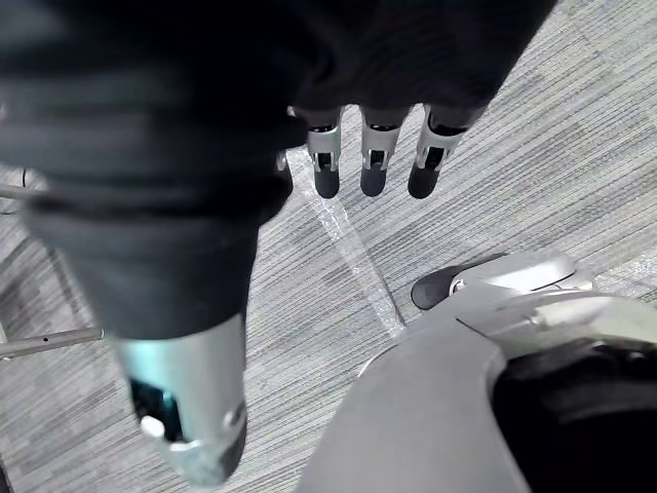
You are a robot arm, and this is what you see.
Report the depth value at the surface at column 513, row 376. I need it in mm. 99 mm
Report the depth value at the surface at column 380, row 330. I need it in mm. 611 mm
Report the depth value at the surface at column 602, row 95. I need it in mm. 505 mm
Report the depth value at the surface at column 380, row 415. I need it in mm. 100 mm
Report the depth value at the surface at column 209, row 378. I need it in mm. 67 mm
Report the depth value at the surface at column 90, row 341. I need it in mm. 809 mm
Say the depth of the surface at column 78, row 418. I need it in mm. 900 mm
